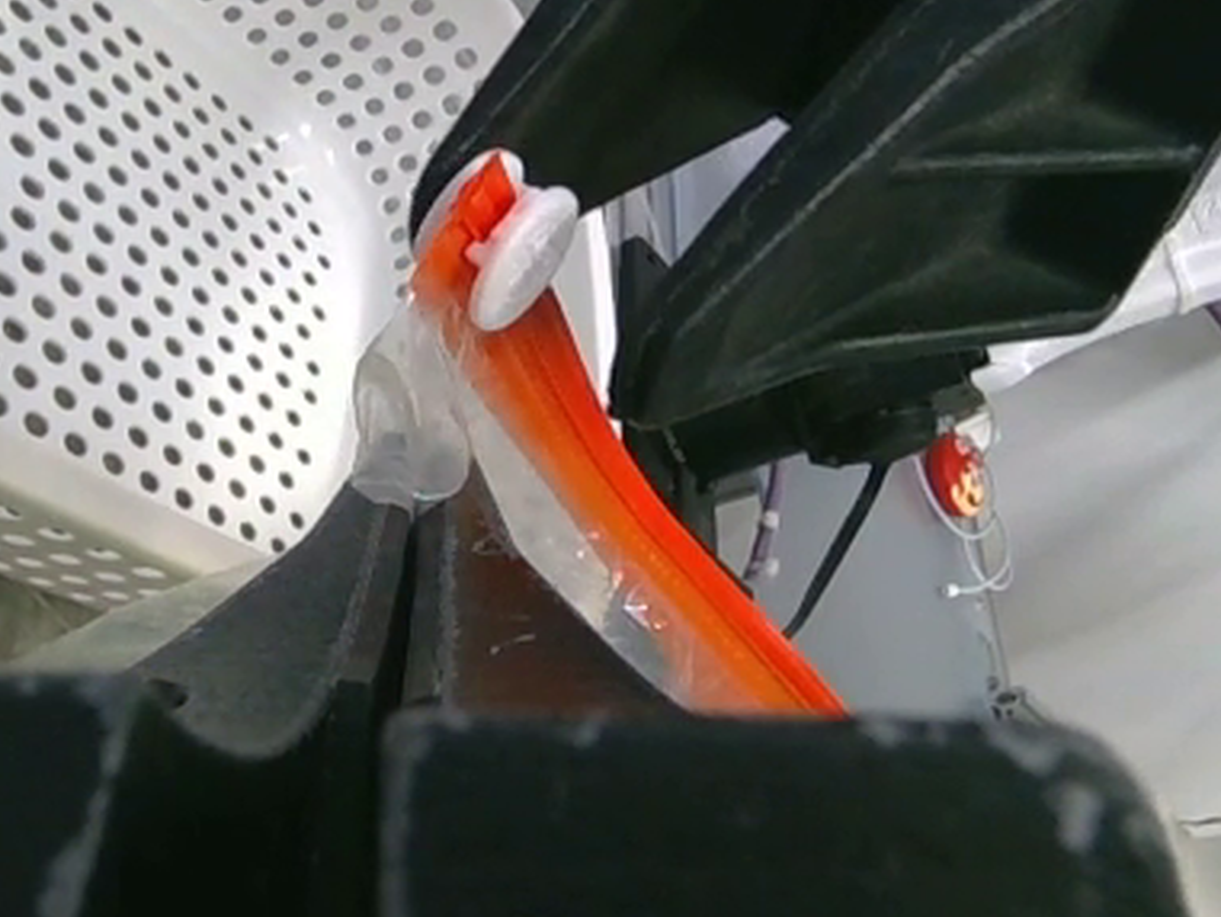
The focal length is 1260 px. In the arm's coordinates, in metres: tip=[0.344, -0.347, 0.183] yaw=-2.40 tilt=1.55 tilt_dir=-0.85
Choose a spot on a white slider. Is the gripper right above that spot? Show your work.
White slider: pixel (517, 242)
Where the gripper would land: (429, 467)
Offset right in the picture ~ -0.014 m, after correcting for the viewing angle (in raw pixels, the point is right of the landing spot)
Offset up in the picture ~ 0.011 m
Picture right, in the arm's axes = (cos(yaw), sin(yaw)) = (cos(-2.40), sin(-2.40)) = (-0.737, -0.675)
Picture up, in the arm's axes = (-sin(yaw), cos(yaw)) = (0.675, -0.737)
Move = offset right * picture right + offset up * picture up = -0.014 * (-0.737, -0.675) + 0.011 * (0.675, -0.737) = (0.018, 0.001) m
Goal = tip + move = (0.344, -0.347) + (0.018, 0.001) = (0.362, -0.346) m
Distance to move = sqrt(0.018**2 + 0.001**2) = 0.018 m
Lined up (within 0.02 m)? 0.018 < 0.02, so yes
